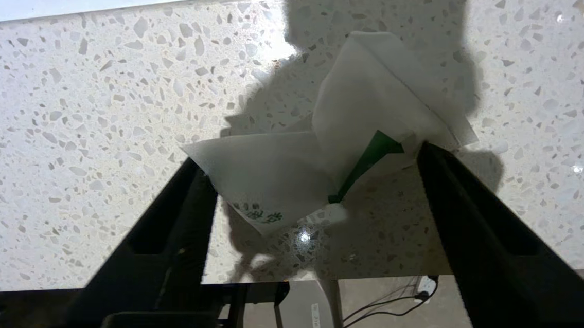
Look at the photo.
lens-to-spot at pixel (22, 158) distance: 15.1 centimeters.
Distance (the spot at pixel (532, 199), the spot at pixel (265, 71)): 12.5 centimeters.
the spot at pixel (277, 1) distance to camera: 11.9 centimeters.
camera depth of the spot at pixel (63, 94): 13.9 centimeters.
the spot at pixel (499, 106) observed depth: 12.6 centimeters.
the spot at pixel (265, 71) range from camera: 12.8 centimeters.
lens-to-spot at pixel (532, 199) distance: 13.8 centimeters.
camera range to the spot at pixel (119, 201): 15.4 centimeters.
